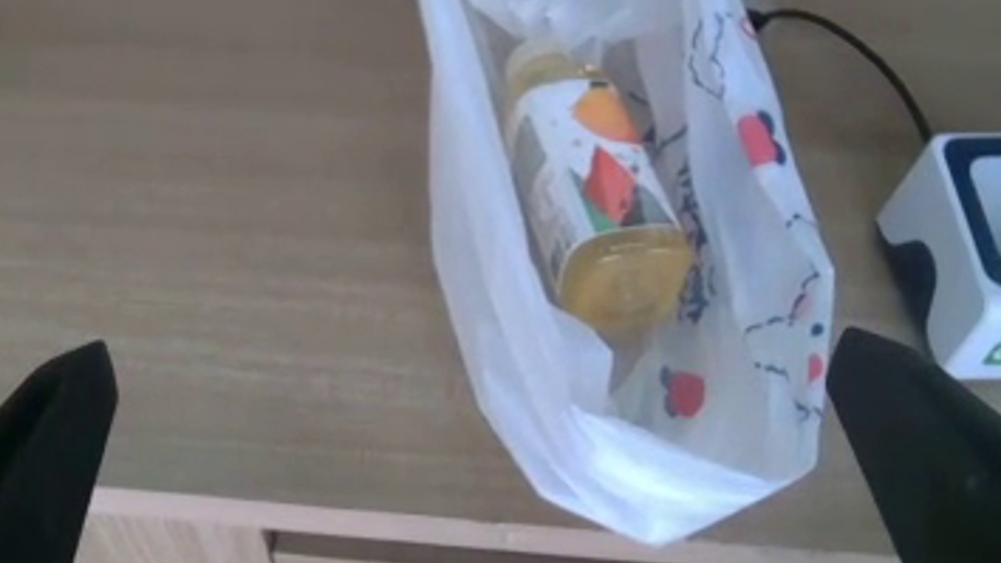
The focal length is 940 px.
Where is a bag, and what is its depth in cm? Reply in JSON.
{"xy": [629, 451], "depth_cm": 34.3}
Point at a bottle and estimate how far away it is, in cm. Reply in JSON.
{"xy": [617, 253], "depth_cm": 43.5}
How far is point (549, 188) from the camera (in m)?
0.459
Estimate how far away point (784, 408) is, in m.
0.369
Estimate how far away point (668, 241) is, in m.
0.437
